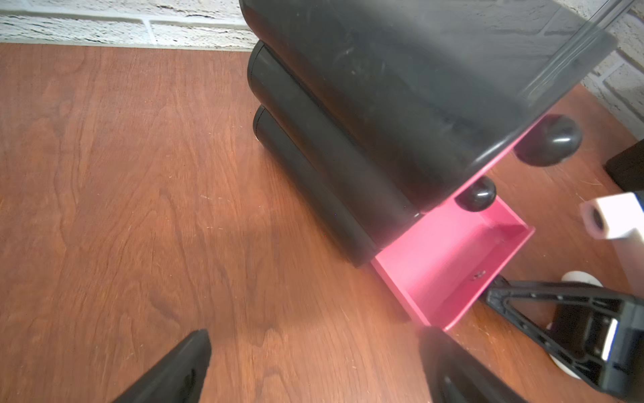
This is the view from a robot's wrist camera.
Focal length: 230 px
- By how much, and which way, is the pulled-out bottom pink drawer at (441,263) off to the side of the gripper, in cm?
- right: 14.4 centimetres
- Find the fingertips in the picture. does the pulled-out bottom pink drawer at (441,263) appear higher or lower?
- higher
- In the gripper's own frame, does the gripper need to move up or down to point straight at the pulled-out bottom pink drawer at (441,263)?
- down
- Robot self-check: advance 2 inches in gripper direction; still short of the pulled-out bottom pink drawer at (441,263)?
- yes
